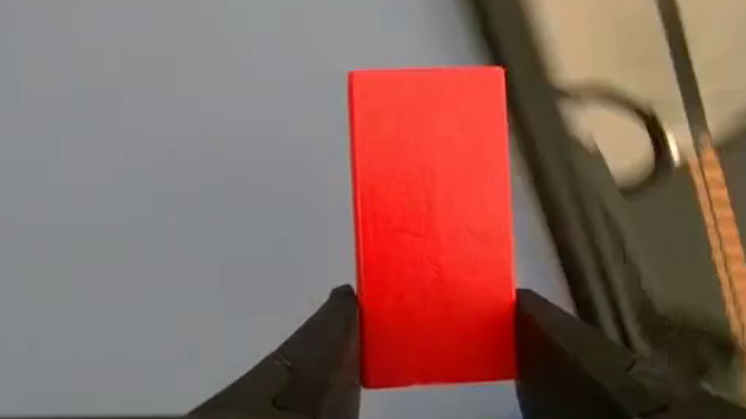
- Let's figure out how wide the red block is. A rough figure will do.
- 3 centimeters
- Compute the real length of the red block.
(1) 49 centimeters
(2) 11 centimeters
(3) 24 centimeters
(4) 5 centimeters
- 4
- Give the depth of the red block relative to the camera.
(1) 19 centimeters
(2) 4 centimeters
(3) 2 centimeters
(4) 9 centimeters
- 4
